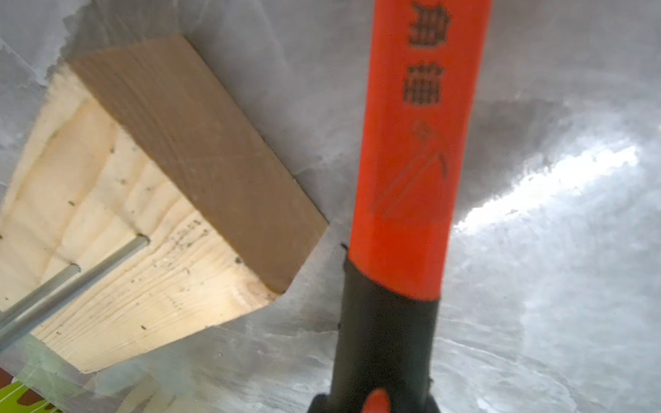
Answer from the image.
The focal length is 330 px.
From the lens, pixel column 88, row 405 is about 0.46 m away.
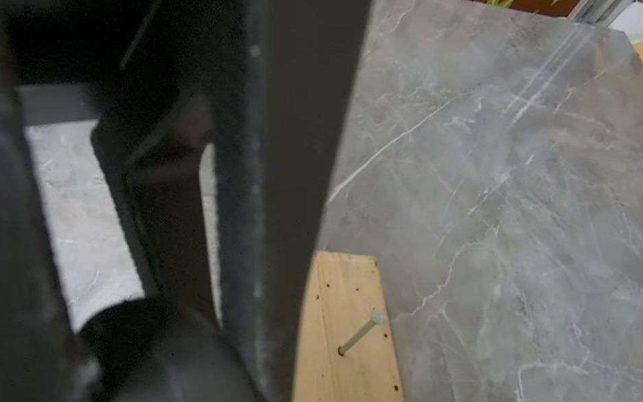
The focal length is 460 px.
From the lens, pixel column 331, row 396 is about 0.27 m away.
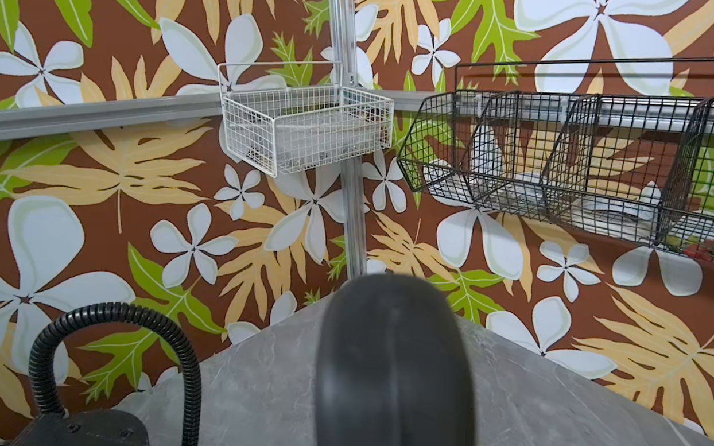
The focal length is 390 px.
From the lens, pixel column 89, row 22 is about 0.55 m away.
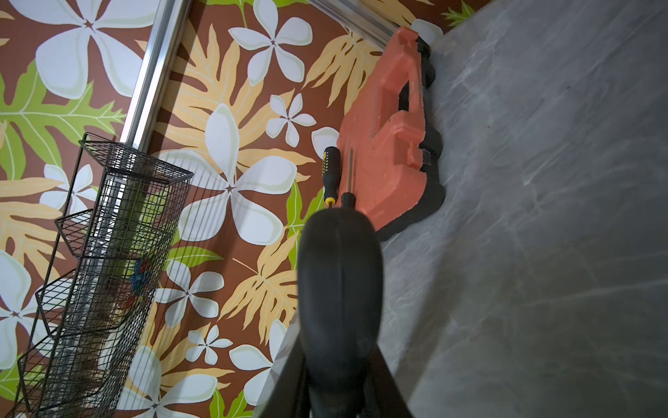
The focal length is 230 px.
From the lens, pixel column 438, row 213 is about 0.21 m away.
